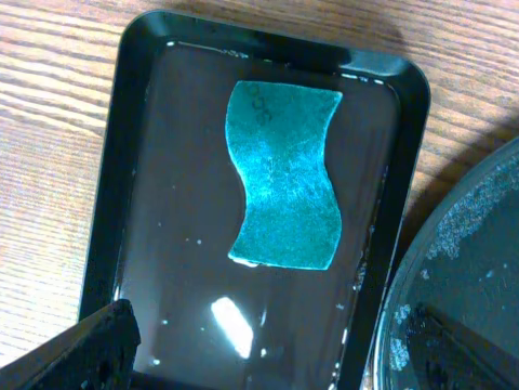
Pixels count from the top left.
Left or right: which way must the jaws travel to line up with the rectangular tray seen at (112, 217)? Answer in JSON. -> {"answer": "left"}
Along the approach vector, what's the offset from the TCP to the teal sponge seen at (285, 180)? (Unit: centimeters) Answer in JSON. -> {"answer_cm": 13.4}
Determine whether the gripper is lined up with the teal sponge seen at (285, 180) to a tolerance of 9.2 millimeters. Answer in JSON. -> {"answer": false}
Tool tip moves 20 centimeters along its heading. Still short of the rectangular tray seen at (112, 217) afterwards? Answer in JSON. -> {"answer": false}
